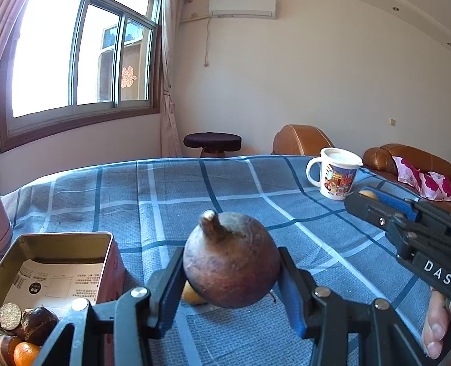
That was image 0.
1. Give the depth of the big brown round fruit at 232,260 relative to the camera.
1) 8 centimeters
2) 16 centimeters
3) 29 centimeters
1
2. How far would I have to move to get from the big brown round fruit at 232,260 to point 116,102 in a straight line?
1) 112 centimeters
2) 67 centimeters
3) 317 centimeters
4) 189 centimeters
4
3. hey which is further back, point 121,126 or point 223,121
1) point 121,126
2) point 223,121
2
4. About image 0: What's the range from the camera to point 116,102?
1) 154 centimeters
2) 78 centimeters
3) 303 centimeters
1
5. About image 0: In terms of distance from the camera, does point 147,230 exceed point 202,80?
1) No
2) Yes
1
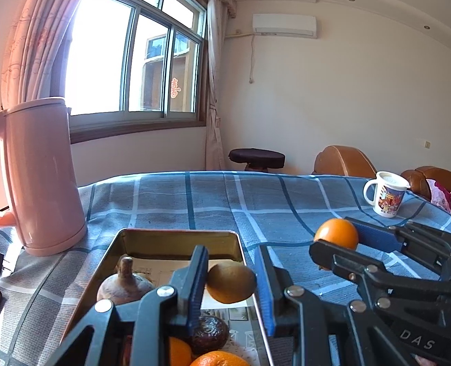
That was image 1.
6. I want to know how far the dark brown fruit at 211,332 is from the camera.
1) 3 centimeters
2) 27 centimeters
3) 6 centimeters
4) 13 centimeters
4
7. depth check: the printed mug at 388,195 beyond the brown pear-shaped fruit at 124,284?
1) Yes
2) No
1
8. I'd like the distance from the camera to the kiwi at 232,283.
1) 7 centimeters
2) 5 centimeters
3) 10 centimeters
3
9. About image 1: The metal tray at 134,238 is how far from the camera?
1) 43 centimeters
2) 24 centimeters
2
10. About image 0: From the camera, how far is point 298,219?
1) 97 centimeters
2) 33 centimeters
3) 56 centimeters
2
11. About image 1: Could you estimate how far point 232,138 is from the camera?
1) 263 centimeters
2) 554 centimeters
1
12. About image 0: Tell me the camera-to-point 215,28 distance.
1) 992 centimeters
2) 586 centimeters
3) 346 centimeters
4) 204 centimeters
4
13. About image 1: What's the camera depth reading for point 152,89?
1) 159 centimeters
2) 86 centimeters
1
